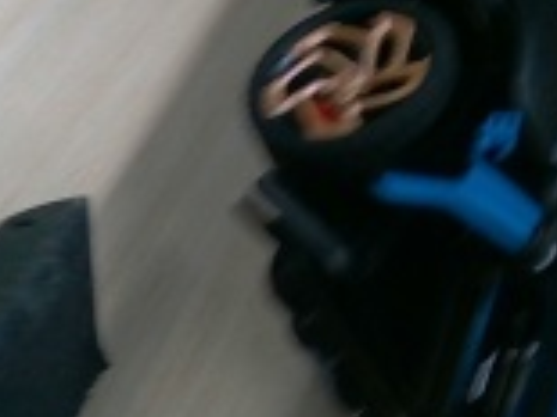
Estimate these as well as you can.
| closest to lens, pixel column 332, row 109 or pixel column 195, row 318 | pixel column 332, row 109 |
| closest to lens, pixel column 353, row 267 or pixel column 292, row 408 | pixel column 353, row 267 |
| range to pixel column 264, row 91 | 84 mm |
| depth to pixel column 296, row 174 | 83 mm |
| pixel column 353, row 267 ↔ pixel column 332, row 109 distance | 17 mm |
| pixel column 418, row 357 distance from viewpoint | 86 mm |
